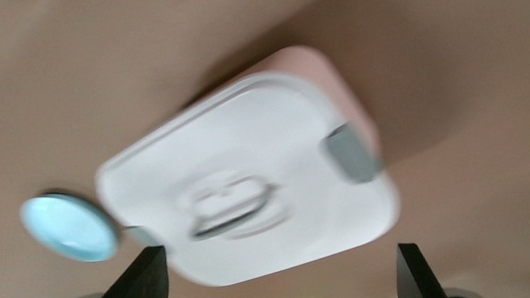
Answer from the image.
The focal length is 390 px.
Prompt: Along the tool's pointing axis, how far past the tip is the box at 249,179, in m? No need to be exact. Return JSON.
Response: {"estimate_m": 0.26}

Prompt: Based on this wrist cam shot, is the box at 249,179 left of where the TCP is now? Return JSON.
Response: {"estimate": true}

